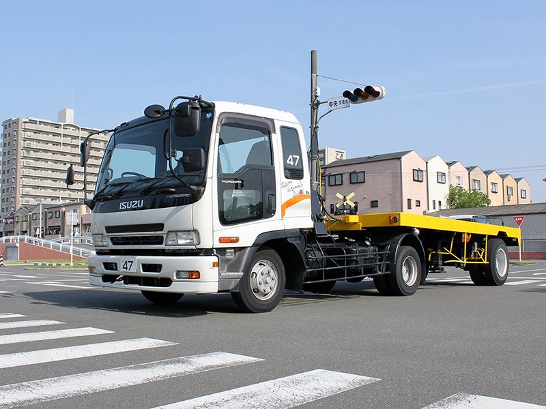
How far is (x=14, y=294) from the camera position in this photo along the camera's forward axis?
1251 centimetres

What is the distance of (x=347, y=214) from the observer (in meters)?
11.7

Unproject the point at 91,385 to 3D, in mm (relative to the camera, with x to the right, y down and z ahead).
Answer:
(-1372, 1372, 4402)

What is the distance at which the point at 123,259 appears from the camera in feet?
27.6

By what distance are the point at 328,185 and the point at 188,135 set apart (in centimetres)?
5787

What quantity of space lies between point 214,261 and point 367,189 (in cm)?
5372

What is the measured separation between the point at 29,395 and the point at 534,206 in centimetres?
5410

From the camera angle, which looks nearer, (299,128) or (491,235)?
(299,128)

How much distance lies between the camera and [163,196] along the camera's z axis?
7.99 m

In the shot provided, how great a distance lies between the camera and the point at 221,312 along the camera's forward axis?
8844 millimetres

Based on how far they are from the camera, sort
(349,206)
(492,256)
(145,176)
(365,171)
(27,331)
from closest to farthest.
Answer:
(27,331)
(145,176)
(349,206)
(492,256)
(365,171)

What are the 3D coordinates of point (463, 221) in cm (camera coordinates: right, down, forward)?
(431, 39, 1314)

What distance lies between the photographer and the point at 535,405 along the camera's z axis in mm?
3861

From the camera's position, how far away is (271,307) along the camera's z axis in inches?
343

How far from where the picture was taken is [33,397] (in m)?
4.05

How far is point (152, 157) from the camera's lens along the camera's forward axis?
8617 millimetres

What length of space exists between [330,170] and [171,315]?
58184 mm

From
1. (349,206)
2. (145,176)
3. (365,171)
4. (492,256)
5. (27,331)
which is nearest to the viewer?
(27,331)

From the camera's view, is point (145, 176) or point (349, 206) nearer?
point (145, 176)

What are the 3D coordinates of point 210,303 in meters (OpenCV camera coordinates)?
(-1.11, 1.76, 10.35)

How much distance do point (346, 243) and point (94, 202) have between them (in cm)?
463

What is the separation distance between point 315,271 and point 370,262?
1584mm

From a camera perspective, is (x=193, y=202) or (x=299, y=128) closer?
(x=193, y=202)
